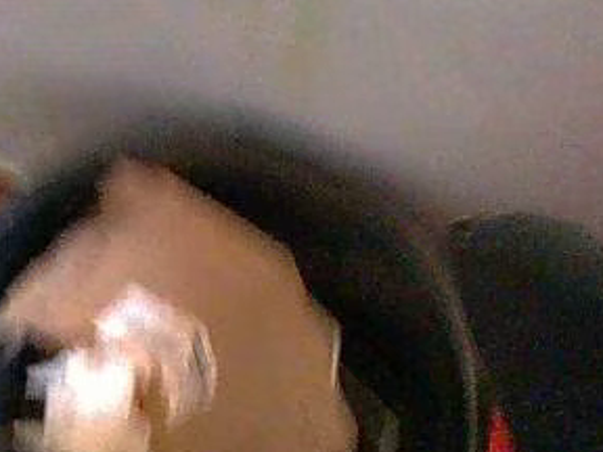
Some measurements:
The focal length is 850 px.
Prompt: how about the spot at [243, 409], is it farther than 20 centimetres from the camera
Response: yes

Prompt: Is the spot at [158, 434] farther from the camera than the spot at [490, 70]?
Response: yes

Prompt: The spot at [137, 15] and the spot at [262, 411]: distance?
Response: approx. 22.6 centimetres

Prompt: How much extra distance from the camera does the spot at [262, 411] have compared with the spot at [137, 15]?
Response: approx. 13.6 centimetres

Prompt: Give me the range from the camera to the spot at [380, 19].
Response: approx. 27.9 centimetres

